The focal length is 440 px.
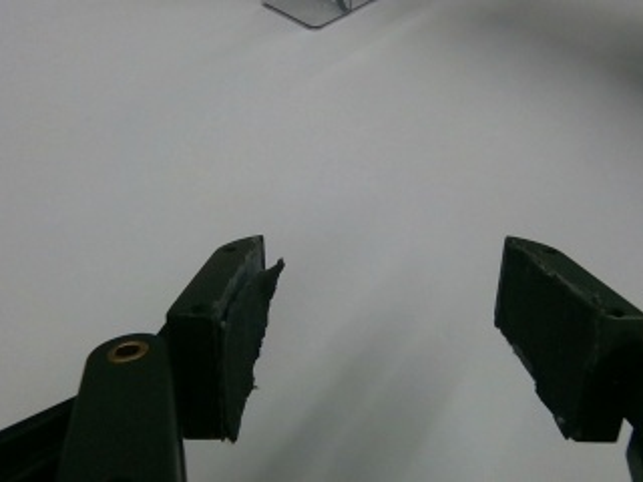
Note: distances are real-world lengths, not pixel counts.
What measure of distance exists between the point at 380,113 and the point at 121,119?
15.4 centimetres

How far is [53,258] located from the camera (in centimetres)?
20.0

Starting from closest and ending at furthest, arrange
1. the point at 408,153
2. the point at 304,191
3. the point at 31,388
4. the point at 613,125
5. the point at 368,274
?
1. the point at 31,388
2. the point at 368,274
3. the point at 304,191
4. the point at 408,153
5. the point at 613,125

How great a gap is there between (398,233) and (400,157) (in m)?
0.056

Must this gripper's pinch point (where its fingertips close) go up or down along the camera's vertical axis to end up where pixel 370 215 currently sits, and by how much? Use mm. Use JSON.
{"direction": "up", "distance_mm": 21}

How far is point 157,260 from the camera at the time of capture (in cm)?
20.2

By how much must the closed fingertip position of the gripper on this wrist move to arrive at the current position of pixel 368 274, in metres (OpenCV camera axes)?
(0.006, 0.008, 0.092)

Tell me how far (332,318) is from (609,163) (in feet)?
0.681

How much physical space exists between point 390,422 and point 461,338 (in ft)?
0.162

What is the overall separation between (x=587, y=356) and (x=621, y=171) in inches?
9.62

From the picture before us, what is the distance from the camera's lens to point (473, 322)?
193mm

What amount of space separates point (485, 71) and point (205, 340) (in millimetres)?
311

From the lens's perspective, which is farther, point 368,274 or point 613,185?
point 613,185

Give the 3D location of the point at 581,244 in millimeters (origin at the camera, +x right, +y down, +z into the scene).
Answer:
(139, 2, 224)

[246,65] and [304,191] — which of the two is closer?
[304,191]

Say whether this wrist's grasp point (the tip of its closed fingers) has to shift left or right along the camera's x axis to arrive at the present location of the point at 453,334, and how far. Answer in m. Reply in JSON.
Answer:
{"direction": "right", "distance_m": 0.042}

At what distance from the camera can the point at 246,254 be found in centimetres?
9.1

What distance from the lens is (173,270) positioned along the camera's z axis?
0.200 m

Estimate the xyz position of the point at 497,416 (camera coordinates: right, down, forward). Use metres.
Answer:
(0.070, 0.070, 0.169)

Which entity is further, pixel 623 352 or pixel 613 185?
pixel 613 185

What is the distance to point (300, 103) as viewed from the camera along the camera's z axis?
27.5 centimetres

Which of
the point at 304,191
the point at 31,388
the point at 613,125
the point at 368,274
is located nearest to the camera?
the point at 31,388

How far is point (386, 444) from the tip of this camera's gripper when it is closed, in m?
0.084

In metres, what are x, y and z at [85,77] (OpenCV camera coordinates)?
(-0.146, -0.101, 0.277)

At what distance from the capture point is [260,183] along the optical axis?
0.234 meters

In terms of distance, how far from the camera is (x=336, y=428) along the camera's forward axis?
0.164m

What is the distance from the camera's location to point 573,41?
34.9 centimetres
